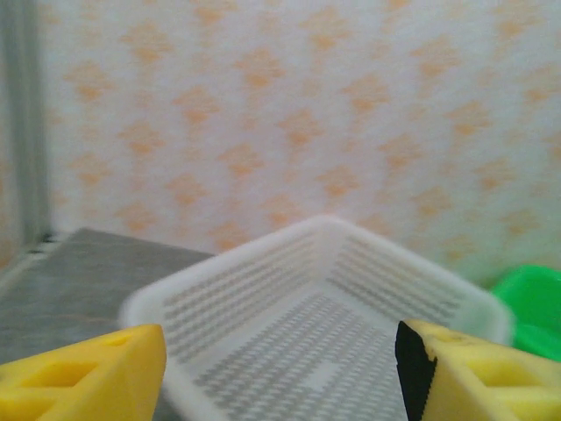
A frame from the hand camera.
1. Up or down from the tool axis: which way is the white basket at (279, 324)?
down
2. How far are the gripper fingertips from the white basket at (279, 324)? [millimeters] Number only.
351
